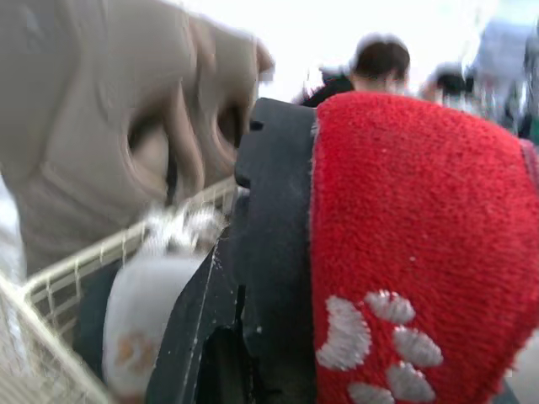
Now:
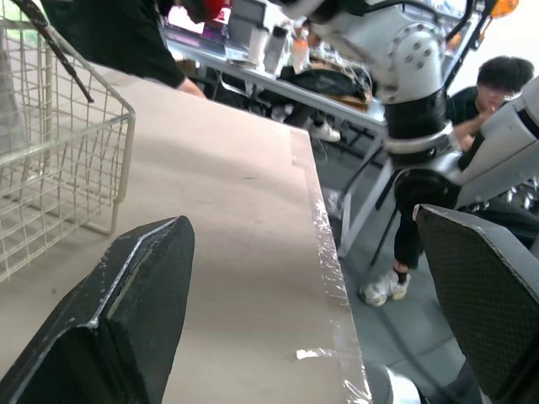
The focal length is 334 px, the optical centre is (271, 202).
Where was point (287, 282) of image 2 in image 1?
out of view
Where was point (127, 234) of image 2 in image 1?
on the gripper
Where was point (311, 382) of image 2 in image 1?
out of view
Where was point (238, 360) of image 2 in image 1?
out of view
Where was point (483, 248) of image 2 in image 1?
on the gripper
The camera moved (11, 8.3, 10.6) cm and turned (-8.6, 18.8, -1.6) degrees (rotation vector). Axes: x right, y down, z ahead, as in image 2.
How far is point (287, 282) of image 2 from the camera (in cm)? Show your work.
Match in image 1: out of view, so can't triangulate
Depth by eye ≈ 28.5 cm
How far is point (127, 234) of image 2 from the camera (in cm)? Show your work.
Match in image 1: it moves with the camera, so can't triangulate
Depth by eye ≈ 7.8 cm
